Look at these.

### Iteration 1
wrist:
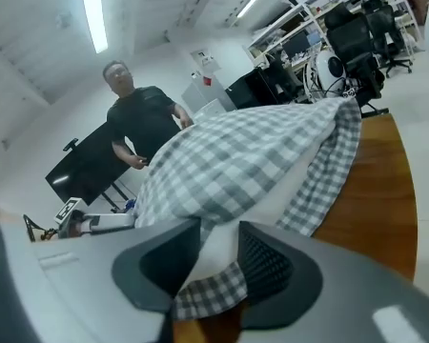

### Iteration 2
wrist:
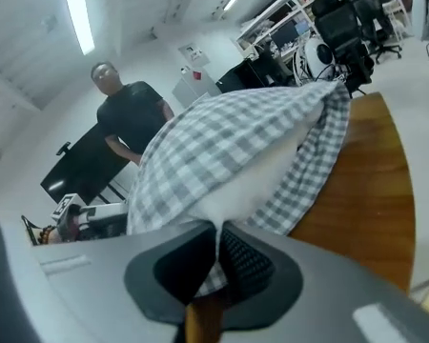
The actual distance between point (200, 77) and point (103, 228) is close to 7.7 ft.
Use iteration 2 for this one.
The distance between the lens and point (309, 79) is 2.8 ft.
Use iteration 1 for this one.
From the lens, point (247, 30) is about 9.7 ft away.
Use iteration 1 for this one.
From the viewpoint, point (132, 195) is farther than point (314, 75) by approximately 4.0 ft.
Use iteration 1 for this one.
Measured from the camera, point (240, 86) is 4.7 ft away.
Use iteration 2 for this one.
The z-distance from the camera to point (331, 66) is 2.3 ft.
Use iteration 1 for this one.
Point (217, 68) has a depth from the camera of 8.2 ft.
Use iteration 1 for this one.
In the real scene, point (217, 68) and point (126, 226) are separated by 10.4 ft, point to point.
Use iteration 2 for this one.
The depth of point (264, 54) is 5.0 ft.
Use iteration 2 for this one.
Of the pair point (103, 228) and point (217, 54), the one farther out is point (217, 54).
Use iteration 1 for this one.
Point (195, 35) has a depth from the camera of 7.6 ft.
